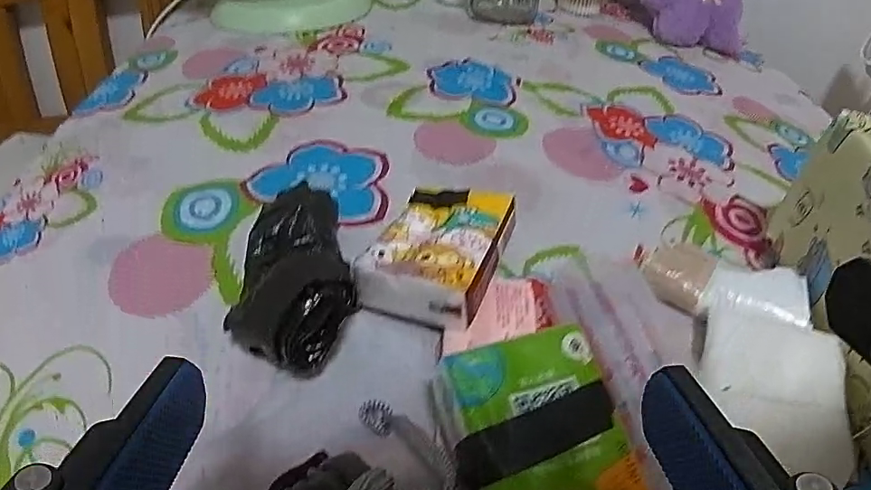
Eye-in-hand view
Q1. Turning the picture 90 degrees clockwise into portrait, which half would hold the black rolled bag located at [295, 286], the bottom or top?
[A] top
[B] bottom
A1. [A]

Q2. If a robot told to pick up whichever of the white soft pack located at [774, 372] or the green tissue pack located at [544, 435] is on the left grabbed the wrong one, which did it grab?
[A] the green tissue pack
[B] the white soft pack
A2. [B]

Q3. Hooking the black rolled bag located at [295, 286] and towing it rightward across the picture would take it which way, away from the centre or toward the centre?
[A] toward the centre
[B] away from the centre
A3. [A]

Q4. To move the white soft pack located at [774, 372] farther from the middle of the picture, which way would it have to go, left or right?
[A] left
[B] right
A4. [B]

